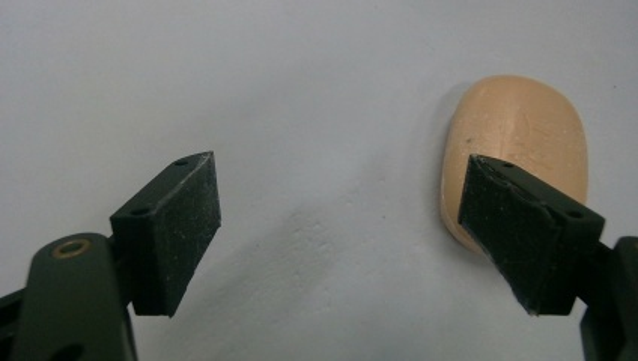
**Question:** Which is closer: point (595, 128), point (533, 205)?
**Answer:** Point (533, 205)

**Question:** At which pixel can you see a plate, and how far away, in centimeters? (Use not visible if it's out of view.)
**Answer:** not visible

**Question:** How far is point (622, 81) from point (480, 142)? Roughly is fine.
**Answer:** 13 centimeters

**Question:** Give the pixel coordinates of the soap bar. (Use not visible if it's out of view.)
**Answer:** (518, 143)

